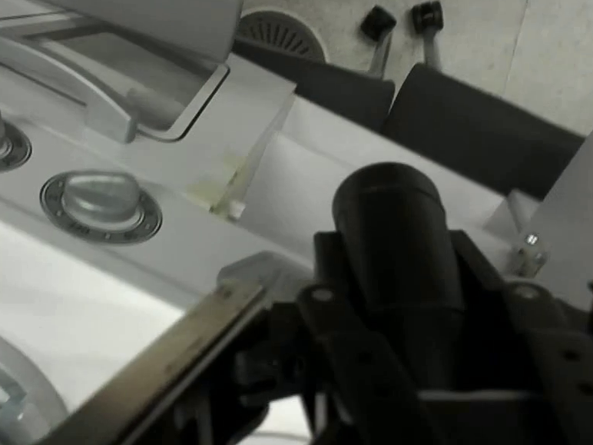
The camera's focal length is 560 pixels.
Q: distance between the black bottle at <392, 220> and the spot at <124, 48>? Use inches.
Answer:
About 15.2 inches
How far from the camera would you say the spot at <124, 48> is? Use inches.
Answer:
About 18.4 inches
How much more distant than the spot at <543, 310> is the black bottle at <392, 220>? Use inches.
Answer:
About 1.3 inches
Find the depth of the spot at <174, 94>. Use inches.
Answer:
About 18.0 inches
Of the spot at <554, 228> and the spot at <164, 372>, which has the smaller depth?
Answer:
The spot at <164, 372>
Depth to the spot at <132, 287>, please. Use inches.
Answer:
About 9.4 inches
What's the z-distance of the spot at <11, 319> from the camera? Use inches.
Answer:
About 10.1 inches
